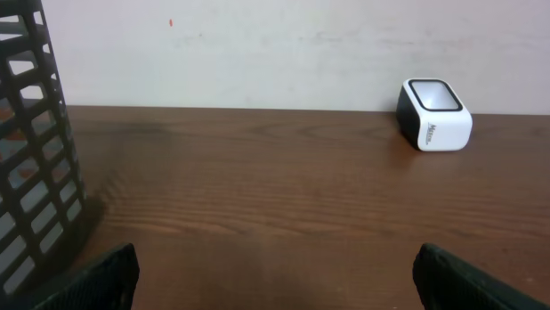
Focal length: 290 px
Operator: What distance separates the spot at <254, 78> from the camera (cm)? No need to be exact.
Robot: 57cm
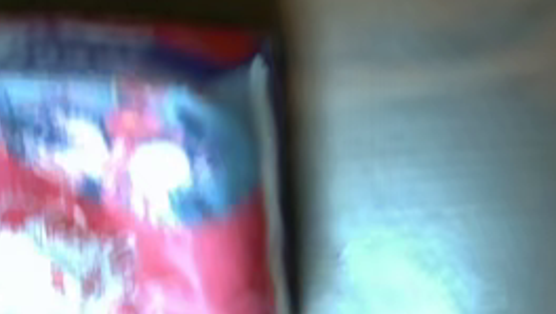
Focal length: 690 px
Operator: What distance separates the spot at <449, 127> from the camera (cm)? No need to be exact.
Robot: 20cm
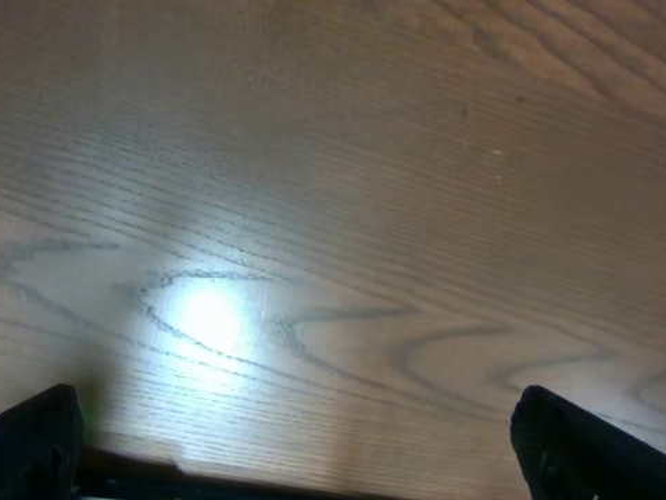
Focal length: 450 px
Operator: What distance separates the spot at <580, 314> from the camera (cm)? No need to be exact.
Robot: 38cm
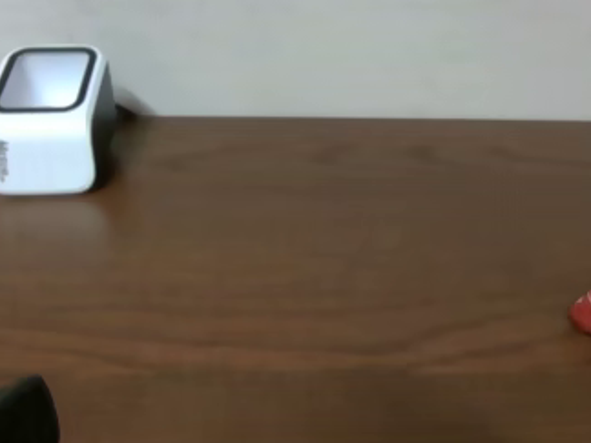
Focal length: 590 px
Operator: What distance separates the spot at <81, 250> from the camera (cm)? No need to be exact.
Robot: 42cm
